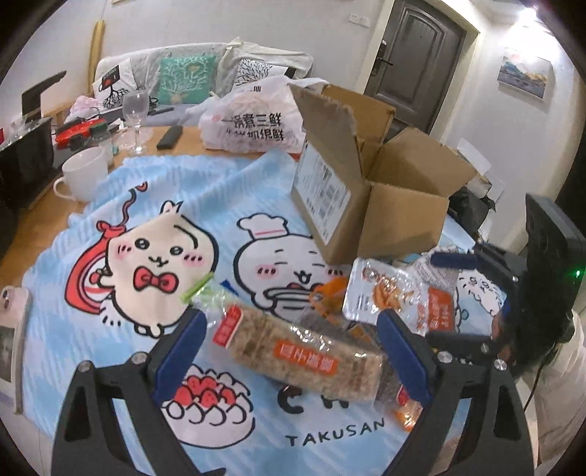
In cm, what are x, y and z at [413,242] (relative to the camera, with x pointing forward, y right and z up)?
(22.6, 13.6, 0.6)

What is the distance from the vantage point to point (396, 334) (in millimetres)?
92

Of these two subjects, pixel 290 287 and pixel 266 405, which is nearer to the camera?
pixel 266 405

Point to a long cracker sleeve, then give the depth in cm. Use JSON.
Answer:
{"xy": [304, 354], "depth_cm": 14.2}

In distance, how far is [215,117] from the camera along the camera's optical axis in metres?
0.356

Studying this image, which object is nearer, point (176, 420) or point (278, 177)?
point (176, 420)

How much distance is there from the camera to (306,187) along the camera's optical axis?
294 mm

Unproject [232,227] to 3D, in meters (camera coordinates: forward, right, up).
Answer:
(0.270, -0.074, 0.026)

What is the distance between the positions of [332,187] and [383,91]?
2041 millimetres

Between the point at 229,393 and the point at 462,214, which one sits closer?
the point at 229,393

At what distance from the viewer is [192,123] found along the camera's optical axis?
2.847 ft

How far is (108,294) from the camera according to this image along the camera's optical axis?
15.9cm

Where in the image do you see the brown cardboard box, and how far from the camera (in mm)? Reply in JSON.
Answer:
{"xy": [381, 205], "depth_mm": 190}

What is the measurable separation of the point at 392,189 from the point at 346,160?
0.164ft

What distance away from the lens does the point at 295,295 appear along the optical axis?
22.0 centimetres

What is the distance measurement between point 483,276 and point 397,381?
0.374 metres

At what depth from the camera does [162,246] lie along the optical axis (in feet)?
0.719

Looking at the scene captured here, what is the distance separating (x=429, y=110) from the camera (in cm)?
162.7

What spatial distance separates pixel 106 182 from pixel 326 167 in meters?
0.314
